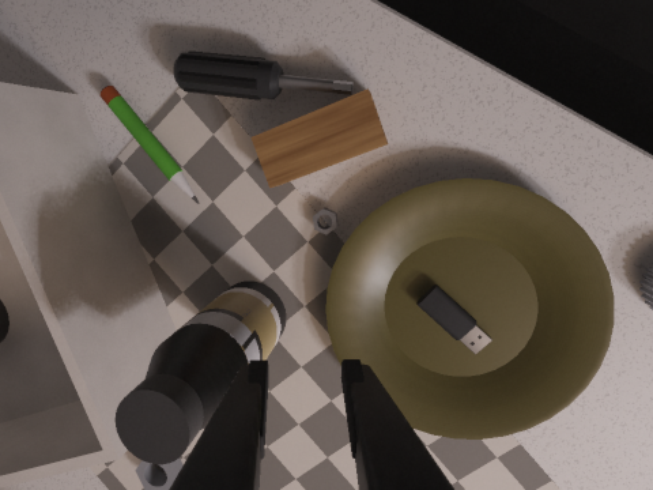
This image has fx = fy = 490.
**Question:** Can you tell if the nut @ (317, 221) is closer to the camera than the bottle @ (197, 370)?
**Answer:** No.

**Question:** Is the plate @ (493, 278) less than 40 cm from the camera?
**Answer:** Yes.

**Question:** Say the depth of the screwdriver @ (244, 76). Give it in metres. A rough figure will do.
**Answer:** 0.25

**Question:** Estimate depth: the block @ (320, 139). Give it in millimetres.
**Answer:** 246

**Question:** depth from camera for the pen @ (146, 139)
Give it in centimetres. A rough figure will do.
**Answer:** 27

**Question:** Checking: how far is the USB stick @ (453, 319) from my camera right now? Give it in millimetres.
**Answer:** 265

